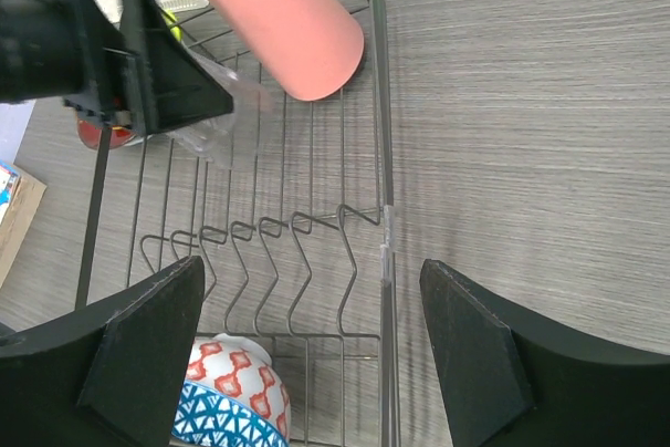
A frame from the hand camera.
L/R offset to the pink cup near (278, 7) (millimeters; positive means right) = -26
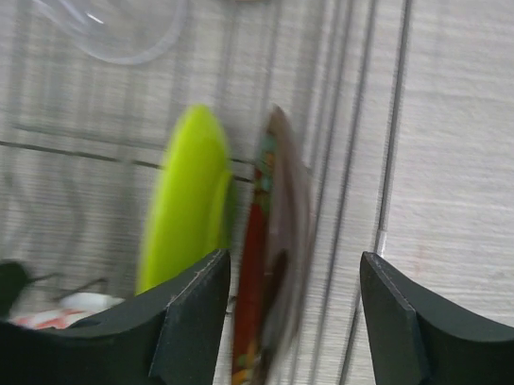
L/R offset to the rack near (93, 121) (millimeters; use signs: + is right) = -149
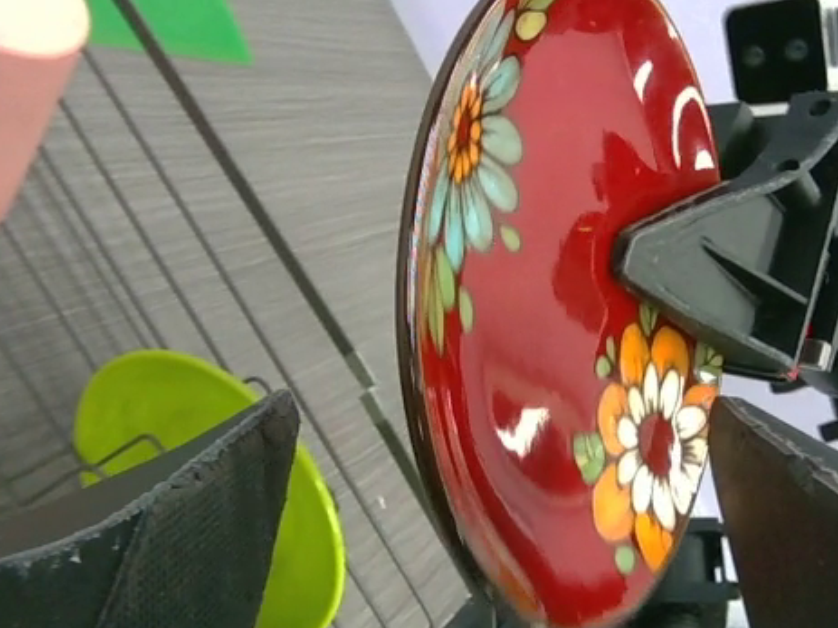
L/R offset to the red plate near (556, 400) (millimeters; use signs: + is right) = 10
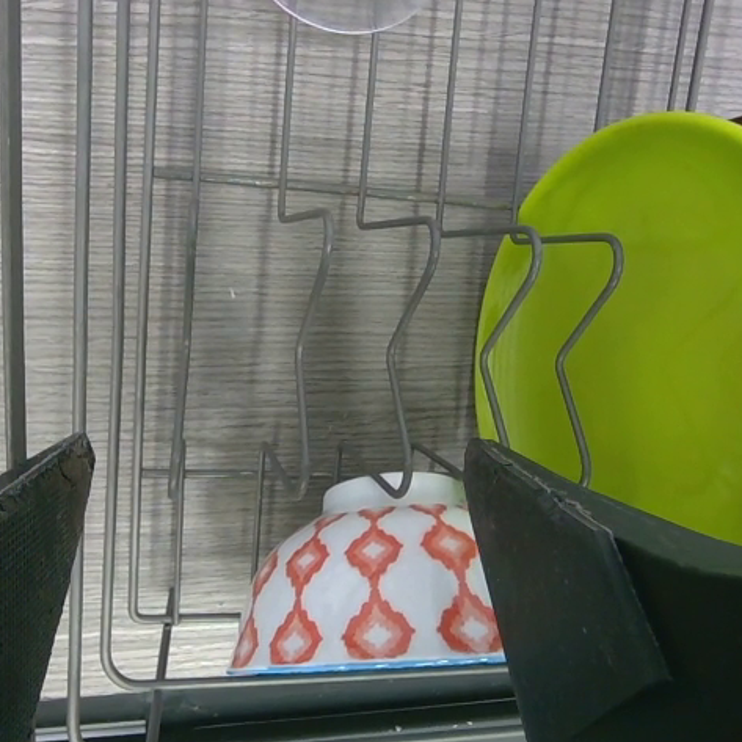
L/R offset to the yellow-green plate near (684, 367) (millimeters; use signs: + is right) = 119
